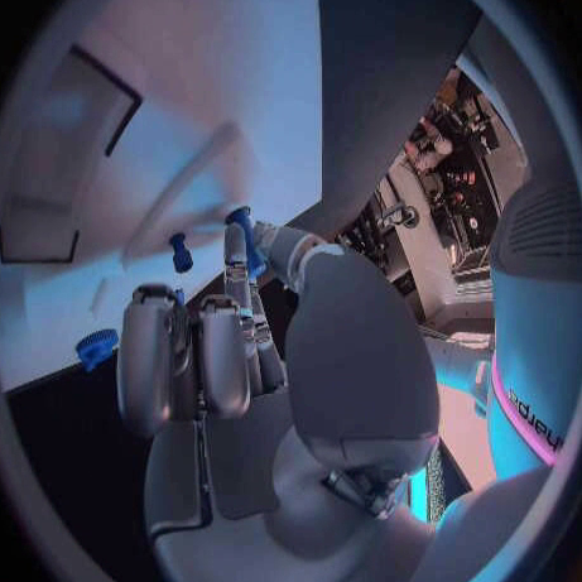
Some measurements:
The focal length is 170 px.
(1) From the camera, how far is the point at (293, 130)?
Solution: ~9.1 cm
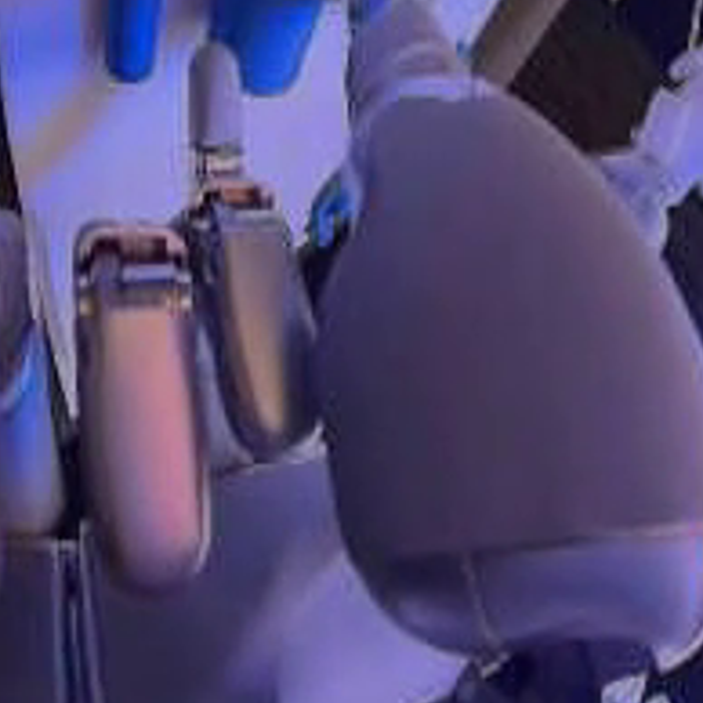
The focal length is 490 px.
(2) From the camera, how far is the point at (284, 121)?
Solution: ~23.0 cm
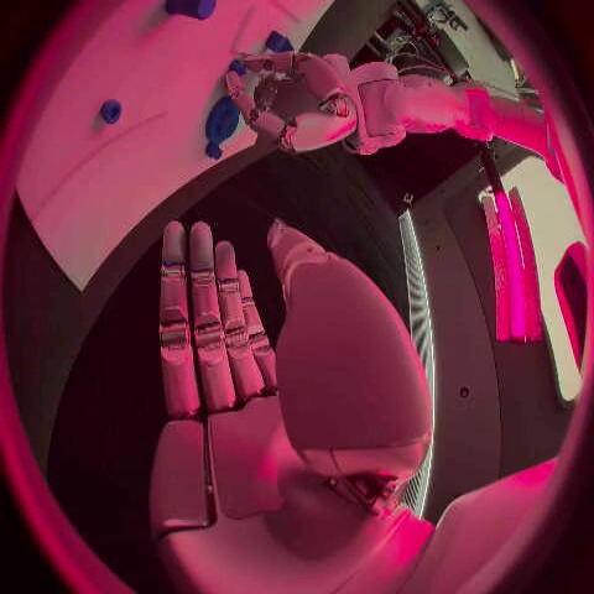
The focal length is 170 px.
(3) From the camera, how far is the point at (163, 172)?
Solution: ~14.7 cm
